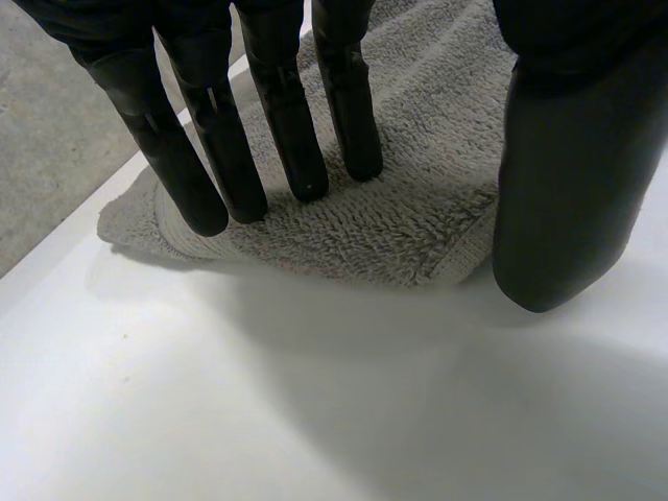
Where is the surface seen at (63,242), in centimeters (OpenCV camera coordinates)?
(-27.3, -1.1, 40.8)

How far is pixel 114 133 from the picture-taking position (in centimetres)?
51.8

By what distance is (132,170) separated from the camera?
493 mm

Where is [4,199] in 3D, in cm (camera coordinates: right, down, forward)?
(-37.8, -6.2, 46.4)

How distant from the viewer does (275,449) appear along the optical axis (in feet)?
0.477

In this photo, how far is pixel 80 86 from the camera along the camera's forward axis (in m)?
0.486

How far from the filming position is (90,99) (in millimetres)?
495

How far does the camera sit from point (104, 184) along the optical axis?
51.4cm

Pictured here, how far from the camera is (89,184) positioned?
0.512 m

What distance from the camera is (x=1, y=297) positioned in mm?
372

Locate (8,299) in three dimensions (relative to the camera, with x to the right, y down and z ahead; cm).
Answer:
(-28.9, 4.0, 36.0)

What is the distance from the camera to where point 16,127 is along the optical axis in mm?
458
